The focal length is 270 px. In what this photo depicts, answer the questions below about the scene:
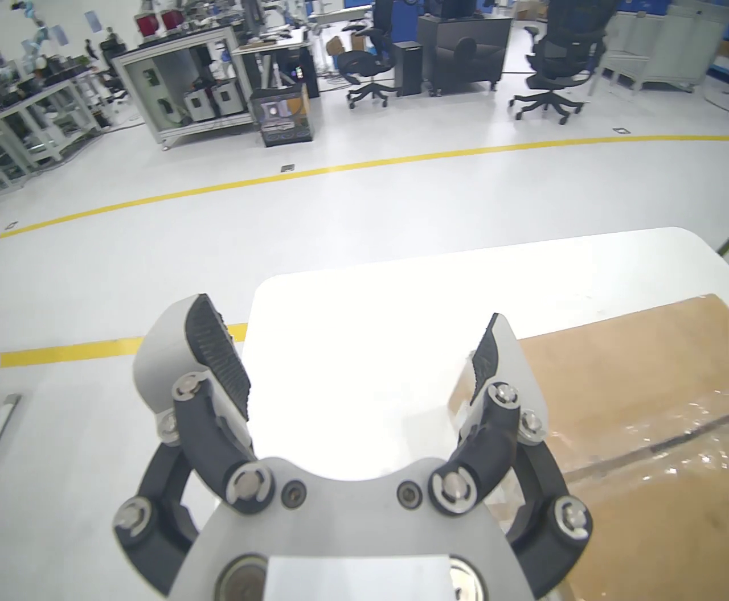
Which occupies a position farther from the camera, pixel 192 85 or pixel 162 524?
pixel 192 85

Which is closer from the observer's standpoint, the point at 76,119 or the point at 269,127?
the point at 269,127

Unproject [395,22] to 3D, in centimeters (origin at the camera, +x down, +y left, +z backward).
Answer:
(-326.9, -47.7, -295.1)

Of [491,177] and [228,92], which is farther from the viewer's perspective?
[228,92]

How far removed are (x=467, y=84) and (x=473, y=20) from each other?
73.0 centimetres

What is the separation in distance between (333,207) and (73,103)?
14.621 ft

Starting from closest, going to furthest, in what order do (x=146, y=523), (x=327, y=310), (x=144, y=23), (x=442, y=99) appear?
(x=146, y=523), (x=327, y=310), (x=144, y=23), (x=442, y=99)

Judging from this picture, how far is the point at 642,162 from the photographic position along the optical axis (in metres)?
1.848

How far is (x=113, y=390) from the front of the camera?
1.172 metres

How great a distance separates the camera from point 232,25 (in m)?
2.137

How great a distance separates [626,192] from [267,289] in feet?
7.616

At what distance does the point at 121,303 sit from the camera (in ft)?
4.807

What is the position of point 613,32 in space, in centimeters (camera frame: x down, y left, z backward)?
(-276.3, -263.0, -232.7)

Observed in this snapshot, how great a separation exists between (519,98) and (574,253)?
9.773 feet

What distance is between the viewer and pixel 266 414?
0.408m

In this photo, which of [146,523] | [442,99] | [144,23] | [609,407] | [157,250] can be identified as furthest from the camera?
[442,99]

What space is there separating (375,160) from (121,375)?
2.170 m

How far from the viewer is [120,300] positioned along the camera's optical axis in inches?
58.14

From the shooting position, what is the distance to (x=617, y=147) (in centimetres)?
200.1

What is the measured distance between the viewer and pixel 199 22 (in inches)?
92.89

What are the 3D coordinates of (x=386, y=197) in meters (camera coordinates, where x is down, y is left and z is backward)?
(-0.711, -0.220, -1.817)

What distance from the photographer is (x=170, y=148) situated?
279.3cm

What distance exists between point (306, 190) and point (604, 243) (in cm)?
181.6
